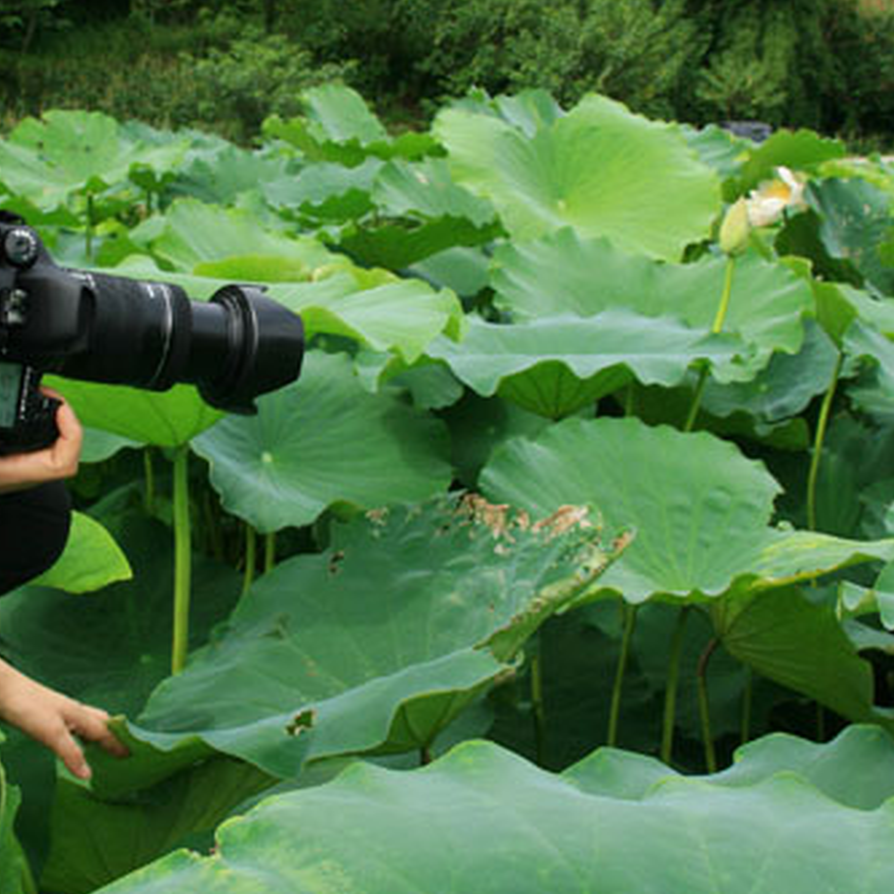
Input: How far would I have to move to get from the lotus leaf at x=363, y=642 to the camera at x=100, y=339 in a straight line?
Output: 0.33 m
